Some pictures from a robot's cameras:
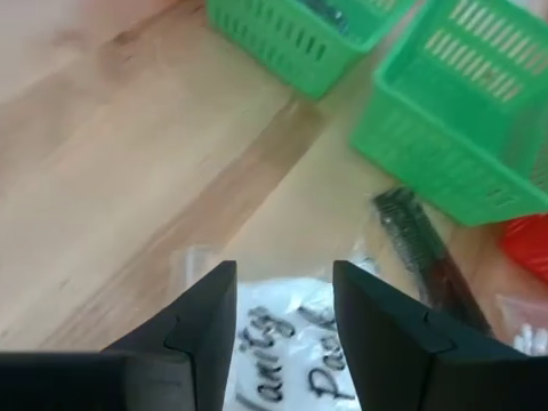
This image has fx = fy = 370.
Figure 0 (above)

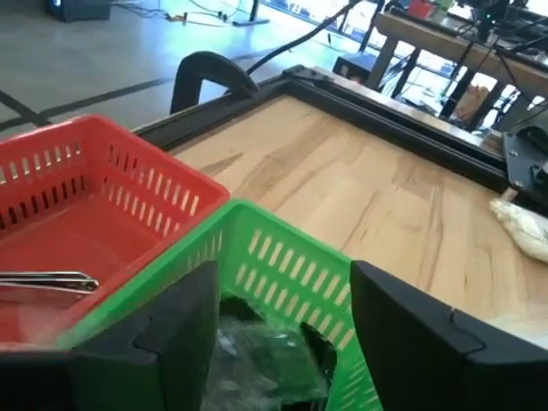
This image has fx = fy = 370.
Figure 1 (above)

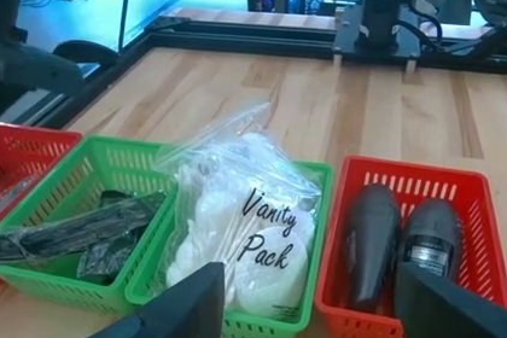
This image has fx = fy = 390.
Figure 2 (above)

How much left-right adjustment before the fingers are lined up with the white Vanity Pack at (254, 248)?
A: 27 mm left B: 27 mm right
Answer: A
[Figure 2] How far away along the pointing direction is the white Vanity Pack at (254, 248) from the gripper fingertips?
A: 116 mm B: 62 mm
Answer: A
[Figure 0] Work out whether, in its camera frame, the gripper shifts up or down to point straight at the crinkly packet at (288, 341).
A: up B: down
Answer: B
